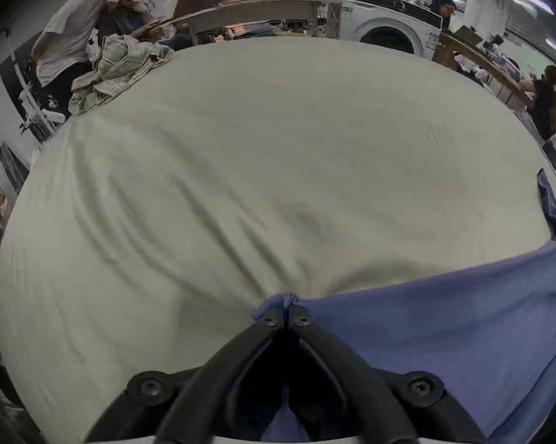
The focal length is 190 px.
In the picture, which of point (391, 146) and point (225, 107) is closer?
point (391, 146)

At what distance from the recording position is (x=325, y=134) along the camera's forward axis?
0.490ft

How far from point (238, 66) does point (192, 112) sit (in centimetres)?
17.0

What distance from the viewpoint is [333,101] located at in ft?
0.589

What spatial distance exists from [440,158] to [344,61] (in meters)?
0.282

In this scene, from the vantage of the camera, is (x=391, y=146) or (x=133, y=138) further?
(x=133, y=138)

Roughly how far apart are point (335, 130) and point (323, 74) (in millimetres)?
157

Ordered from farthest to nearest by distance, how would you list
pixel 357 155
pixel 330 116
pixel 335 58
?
pixel 335 58
pixel 330 116
pixel 357 155

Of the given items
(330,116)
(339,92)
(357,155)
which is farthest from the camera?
(339,92)

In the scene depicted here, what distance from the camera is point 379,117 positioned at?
0.546ft

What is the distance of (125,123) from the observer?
195 mm

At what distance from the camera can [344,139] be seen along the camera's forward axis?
14.7 cm

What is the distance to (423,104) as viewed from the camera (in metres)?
0.195

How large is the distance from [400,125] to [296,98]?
4.59 inches

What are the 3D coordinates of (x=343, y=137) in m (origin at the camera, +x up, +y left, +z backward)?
(0.073, -0.056, -0.148)

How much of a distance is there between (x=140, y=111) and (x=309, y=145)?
0.256 metres

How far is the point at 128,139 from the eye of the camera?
0.560 ft

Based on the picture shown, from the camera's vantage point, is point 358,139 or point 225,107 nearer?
point 358,139

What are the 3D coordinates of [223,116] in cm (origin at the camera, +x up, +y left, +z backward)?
(10.5, 5.5, -17.0)

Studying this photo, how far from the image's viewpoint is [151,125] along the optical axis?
17.8 cm

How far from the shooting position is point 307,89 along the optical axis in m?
0.196

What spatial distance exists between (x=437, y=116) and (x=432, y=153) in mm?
115

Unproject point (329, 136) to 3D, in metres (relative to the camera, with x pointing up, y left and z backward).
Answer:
(0.072, -0.043, -0.149)
